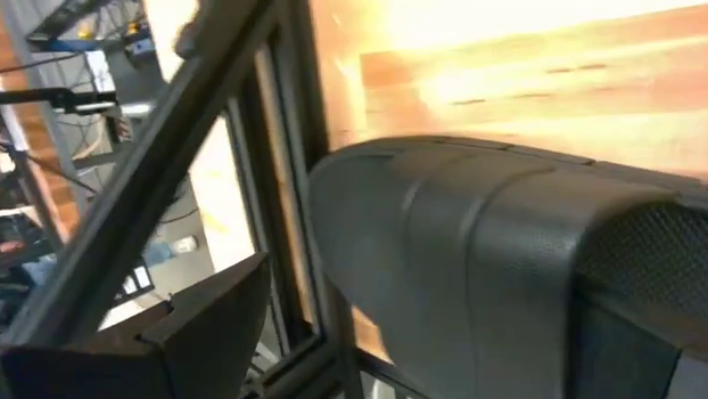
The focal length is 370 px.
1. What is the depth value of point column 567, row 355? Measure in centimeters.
8.2
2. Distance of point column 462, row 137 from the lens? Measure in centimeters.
15.8
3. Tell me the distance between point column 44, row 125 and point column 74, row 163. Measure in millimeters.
132
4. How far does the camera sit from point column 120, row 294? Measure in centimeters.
16.7
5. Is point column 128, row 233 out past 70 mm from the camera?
Yes
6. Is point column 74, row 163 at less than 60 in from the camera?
Yes
